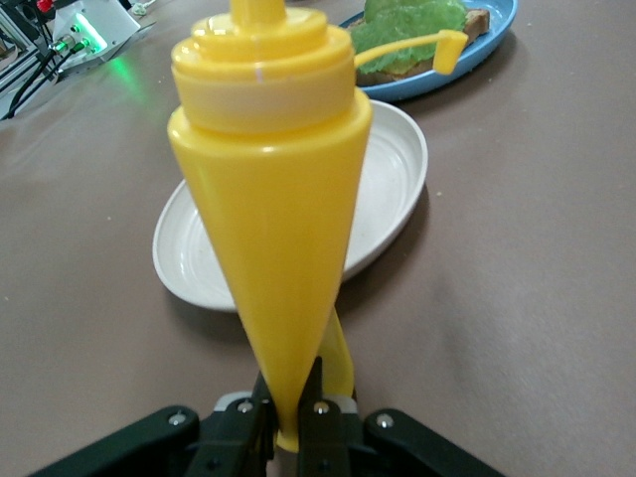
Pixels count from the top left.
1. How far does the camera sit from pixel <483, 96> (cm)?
About 29.3 cm from the camera.
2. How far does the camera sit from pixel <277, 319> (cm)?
About 9.0 cm from the camera.
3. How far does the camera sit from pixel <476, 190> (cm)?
About 23.4 cm from the camera.
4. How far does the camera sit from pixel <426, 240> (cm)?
About 22.2 cm from the camera.
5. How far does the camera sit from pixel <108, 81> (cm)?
About 72.9 cm from the camera.
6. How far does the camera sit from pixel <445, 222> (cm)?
About 22.6 cm from the camera.
